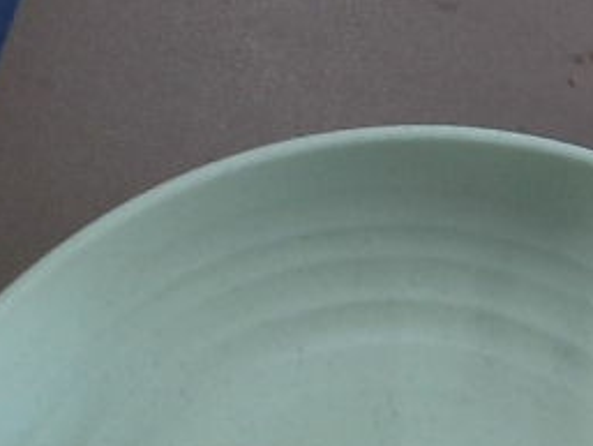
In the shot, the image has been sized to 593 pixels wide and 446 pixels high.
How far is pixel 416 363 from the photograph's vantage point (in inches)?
8.62

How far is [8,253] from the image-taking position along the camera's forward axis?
0.211 metres

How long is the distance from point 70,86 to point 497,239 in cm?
9.2

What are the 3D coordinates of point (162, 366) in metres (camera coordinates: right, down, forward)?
(-0.026, 0.027, 0.203)

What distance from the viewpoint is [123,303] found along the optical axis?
19.5 centimetres

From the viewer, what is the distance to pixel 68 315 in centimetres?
18.8

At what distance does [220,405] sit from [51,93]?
0.072m

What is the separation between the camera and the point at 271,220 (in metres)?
0.202

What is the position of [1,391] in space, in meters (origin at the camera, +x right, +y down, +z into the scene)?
(-0.052, 0.030, 0.185)

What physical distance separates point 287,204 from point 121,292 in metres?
0.035

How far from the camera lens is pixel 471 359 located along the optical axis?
22.1 centimetres

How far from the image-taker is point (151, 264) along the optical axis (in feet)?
0.639

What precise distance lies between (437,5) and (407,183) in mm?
51

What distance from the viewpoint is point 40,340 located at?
187 mm

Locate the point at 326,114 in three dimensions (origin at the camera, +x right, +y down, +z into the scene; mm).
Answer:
(6, -23, 229)

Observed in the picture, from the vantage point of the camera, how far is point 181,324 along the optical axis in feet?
0.666

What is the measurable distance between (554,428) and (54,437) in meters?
0.101

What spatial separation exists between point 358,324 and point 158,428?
0.148 ft

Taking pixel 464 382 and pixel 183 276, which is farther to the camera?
pixel 464 382

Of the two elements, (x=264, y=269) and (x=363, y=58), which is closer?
(x=264, y=269)
